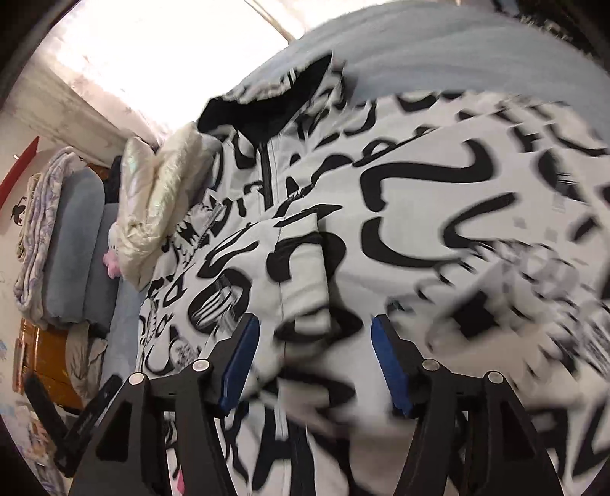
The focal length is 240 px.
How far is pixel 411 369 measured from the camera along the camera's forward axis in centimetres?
7.1

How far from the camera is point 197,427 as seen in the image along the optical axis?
1.80 inches

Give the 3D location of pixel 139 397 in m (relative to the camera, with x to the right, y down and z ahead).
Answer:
(-0.055, 0.044, 0.051)

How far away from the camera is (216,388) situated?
0.07m

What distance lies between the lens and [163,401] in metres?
0.06

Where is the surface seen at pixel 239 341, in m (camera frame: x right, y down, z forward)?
(-0.030, 0.033, 0.091)

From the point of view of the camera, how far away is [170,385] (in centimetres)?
6.3

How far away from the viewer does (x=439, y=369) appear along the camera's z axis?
0.07 m

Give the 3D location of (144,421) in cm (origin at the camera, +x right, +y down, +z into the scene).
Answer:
(-5.0, 4.8, 4.4)

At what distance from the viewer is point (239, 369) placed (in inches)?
3.22

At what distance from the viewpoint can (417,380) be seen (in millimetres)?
67

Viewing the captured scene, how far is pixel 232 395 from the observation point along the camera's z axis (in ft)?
0.23

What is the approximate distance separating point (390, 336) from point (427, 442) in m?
0.05

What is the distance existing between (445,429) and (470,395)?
22 mm
